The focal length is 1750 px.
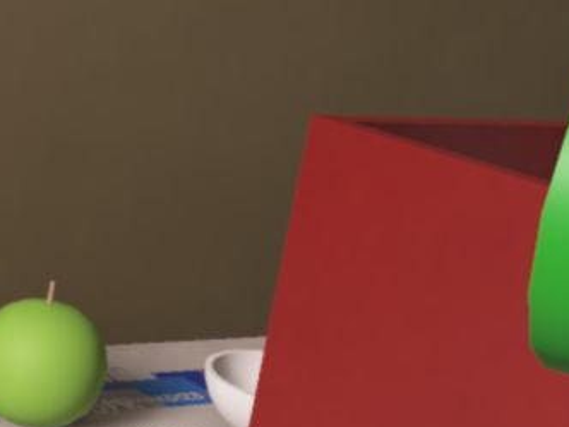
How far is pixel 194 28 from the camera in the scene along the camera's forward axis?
3.693 feet

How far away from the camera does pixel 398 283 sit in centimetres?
62.2

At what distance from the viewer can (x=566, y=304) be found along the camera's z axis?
0.36 metres

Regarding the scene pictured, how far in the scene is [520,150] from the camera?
0.74m

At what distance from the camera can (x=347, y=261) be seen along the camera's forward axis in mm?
637

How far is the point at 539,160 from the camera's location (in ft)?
2.46
